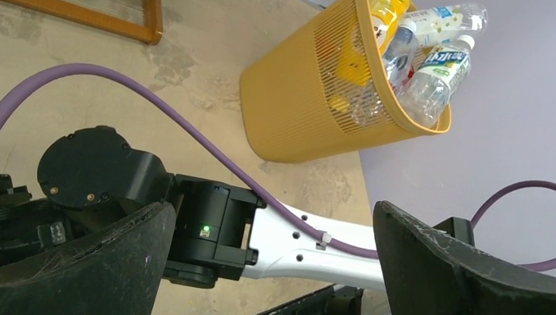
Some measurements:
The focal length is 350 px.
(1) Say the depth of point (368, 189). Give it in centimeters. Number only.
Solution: 96.7
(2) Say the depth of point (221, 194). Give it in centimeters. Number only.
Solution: 29.2
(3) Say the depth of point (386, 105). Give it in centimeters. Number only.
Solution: 46.1
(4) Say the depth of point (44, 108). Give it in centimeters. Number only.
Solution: 43.7
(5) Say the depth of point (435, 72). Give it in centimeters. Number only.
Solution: 52.9
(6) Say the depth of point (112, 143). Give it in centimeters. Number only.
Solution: 23.2
